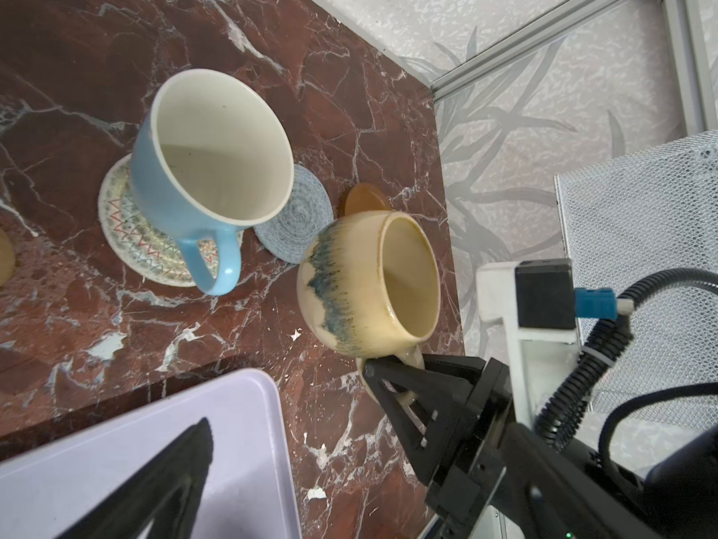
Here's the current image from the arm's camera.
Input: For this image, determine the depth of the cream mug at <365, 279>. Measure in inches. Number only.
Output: 7.0
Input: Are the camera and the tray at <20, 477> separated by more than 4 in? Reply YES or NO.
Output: YES
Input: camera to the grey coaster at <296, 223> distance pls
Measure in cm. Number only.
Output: 33.1
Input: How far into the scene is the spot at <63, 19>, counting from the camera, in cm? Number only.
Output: 20.9
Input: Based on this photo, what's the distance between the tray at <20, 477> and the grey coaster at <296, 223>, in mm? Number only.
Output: 257
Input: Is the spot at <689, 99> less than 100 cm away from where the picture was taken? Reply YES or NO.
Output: YES
